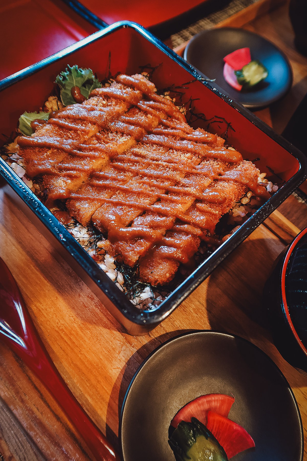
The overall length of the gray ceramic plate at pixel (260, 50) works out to 3.9 inches.
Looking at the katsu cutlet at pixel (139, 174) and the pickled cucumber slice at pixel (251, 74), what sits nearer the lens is the katsu cutlet.
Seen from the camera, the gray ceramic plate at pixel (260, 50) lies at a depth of 13.6 inches.
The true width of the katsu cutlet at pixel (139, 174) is 4.2 inches.
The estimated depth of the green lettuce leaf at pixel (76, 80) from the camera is 10.6 inches.
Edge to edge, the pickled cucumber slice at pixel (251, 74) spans 0.8 inches.
